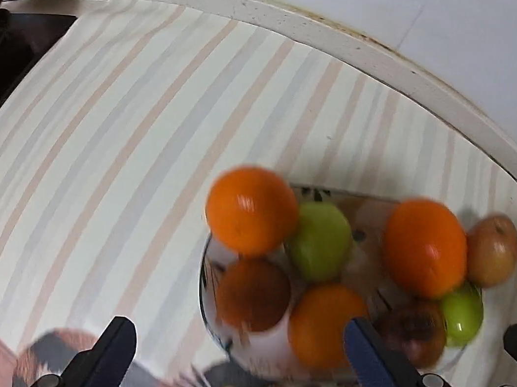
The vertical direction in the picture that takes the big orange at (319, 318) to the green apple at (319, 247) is up.
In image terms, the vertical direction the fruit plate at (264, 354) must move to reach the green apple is up.
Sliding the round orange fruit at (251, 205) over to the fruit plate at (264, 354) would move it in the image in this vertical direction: down.
